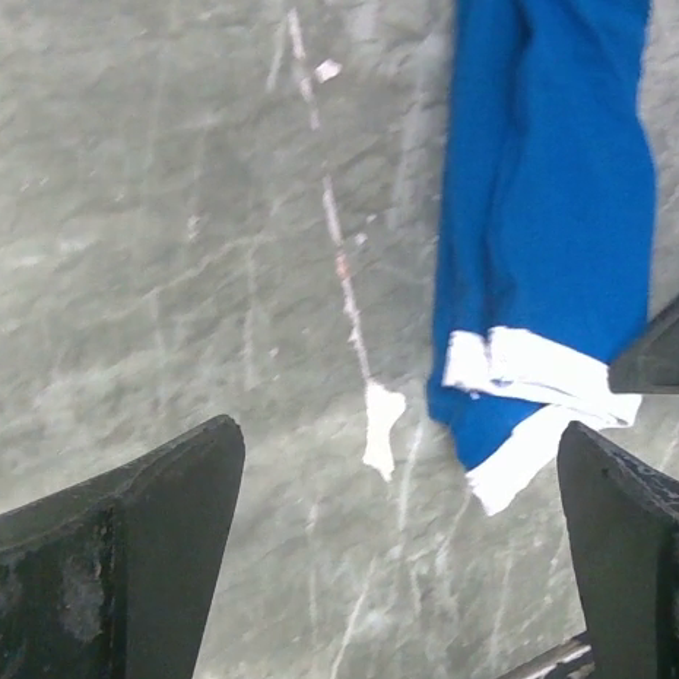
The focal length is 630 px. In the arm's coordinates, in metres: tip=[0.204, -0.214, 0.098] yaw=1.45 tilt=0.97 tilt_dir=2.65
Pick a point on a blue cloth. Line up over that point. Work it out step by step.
Blue cloth: at (546, 175)
Spot straight below the gripper: (292, 399)
Error right in the picture ≈ 0.089 m
Error up in the picture ≈ 0.085 m
Picture right, in the arm's axes = (cos(yaw), sin(yaw)) = (cos(1.45), sin(1.45)) = (0.121, 0.993)
Picture up, in the arm's axes = (-sin(yaw), cos(yaw)) = (-0.993, 0.121)
Move = error right × picture right + error up × picture up = 0.089 × (0.121, 0.993) + 0.085 × (-0.993, 0.121) = (-0.074, 0.099) m
Goal = tip + move = (0.204, -0.214) + (-0.074, 0.099) = (0.130, -0.115) m
Distance to move = √((-0.074)² + 0.099²) = 0.124 m
Lined up to begin with (within 0.02 m)? 0.124 ≥ 0.02, so no
